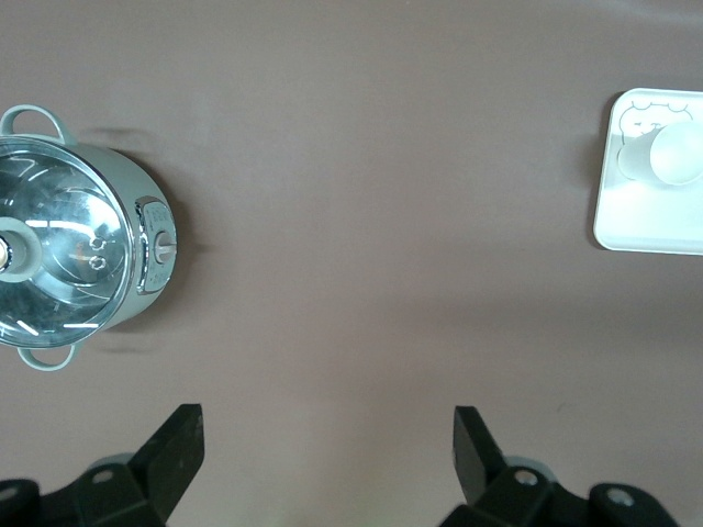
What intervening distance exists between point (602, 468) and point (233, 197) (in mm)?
712

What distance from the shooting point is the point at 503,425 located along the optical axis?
663mm

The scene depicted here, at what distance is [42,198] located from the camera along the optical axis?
1.813 feet

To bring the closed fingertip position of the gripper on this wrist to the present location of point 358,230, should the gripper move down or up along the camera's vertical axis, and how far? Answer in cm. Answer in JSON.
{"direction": "up", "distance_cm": 11.7}

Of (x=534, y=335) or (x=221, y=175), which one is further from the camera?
(x=534, y=335)

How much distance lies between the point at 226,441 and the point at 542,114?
26.61 inches

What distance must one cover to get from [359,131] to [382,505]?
585 millimetres

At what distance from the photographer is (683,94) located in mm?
576

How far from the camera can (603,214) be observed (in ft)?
1.976

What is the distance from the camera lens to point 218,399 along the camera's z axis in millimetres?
656

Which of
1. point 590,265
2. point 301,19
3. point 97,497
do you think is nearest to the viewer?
point 97,497

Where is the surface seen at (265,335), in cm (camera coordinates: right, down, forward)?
(-13.5, 10.1, 63.9)

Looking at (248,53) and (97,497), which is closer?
(97,497)

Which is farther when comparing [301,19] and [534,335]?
[534,335]

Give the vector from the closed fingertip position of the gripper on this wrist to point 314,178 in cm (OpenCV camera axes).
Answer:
(-4.6, -18.9, 43.7)

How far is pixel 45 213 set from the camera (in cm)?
55.8

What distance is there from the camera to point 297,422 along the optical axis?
662 millimetres

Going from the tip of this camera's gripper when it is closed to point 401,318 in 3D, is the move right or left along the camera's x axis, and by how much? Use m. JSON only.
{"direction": "right", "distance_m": 0.079}

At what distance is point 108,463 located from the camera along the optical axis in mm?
114

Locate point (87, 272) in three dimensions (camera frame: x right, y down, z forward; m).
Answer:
(-0.351, 0.006, 0.554)

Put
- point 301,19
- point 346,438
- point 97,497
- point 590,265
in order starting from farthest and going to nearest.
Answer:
point 346,438 → point 590,265 → point 301,19 → point 97,497

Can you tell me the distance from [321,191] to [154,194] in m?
0.220

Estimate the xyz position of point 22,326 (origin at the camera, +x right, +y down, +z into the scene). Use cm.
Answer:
(-40.0, 7.0, 50.7)

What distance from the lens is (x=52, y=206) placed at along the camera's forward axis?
556mm

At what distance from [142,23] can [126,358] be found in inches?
18.80

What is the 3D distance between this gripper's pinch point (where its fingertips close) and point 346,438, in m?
0.543

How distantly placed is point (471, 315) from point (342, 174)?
0.282 metres
